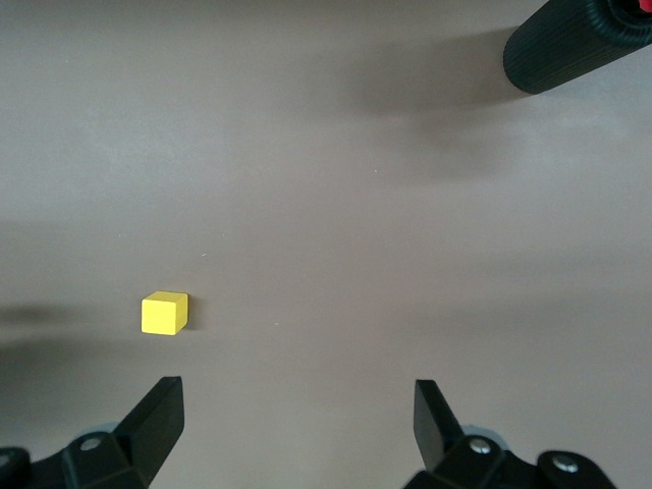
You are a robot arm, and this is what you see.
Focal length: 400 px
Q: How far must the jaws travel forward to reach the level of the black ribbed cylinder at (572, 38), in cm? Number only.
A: 25.2
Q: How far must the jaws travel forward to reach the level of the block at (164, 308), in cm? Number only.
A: 38.4
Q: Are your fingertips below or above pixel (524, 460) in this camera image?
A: above
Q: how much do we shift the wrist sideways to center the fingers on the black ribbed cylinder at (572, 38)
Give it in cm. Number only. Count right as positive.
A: +25.6
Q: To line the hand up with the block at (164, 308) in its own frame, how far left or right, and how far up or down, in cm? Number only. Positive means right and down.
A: [-21.6, +7.2]
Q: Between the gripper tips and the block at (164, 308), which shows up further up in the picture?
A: the block at (164, 308)
